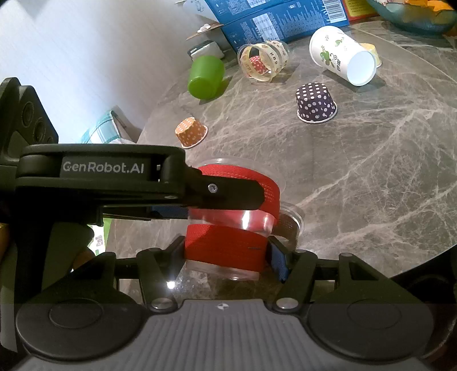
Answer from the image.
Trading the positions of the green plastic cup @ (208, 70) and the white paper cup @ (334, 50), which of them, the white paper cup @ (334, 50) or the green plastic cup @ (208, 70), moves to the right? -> the green plastic cup
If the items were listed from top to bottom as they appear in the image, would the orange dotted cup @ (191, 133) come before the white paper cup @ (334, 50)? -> no
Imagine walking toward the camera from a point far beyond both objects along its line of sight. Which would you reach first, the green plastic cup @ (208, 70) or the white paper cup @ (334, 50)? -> the green plastic cup
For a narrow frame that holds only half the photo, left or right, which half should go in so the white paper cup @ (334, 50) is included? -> right
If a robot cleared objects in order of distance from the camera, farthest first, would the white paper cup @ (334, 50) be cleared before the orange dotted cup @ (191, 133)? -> no
